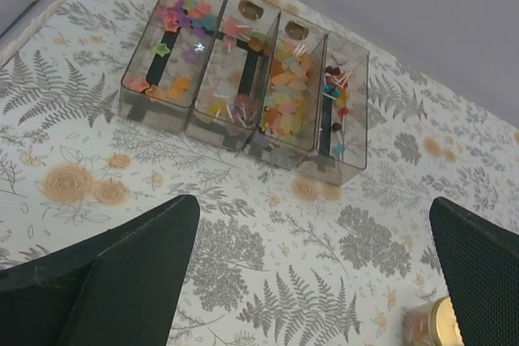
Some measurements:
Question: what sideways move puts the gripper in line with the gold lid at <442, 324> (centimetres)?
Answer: right: 15 cm

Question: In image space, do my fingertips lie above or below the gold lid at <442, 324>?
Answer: above

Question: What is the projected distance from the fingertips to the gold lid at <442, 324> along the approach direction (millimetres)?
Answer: approximately 67 mm

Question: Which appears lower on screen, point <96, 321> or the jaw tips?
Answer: point <96, 321>

